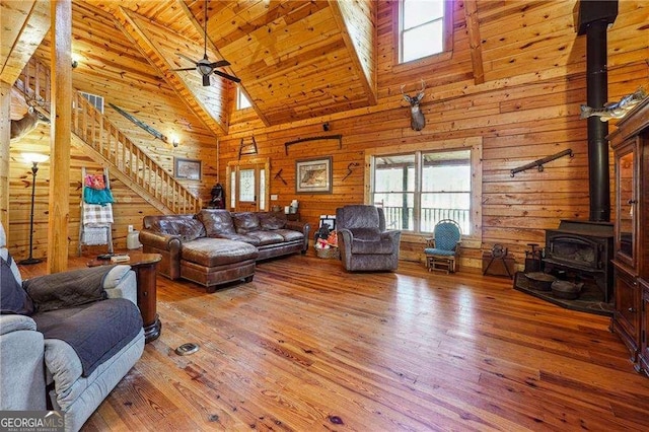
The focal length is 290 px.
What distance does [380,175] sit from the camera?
5.67 metres

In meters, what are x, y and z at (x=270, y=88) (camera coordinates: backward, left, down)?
(-6.24, 1.16, -2.71)

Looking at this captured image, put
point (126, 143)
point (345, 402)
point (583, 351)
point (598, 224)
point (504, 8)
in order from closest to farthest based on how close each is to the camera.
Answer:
1. point (345, 402)
2. point (583, 351)
3. point (598, 224)
4. point (504, 8)
5. point (126, 143)

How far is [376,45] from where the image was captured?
5449mm

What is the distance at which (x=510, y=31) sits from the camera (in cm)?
398

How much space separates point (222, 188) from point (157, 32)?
3751 millimetres

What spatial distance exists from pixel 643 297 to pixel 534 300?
4.61ft

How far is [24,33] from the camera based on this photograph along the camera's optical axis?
295 centimetres

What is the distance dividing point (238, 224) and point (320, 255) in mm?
1633

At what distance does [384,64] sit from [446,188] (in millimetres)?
2547

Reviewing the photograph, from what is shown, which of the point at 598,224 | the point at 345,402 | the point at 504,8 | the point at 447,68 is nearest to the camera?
the point at 345,402

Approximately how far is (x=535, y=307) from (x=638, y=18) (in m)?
3.56

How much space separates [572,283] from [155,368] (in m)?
4.02

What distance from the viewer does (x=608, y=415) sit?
1507mm

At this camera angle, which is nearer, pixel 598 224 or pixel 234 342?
pixel 234 342

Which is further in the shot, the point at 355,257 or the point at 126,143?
the point at 126,143

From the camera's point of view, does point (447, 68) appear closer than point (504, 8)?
No

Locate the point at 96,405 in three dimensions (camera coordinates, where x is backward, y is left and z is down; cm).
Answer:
(-145, 113, 94)

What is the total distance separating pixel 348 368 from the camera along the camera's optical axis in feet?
6.30

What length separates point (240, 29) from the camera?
17.1 feet

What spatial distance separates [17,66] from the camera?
3.61m

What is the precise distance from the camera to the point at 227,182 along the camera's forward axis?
822 cm

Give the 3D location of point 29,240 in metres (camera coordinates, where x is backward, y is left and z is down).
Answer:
(-5.11, 5.14, 0.43)
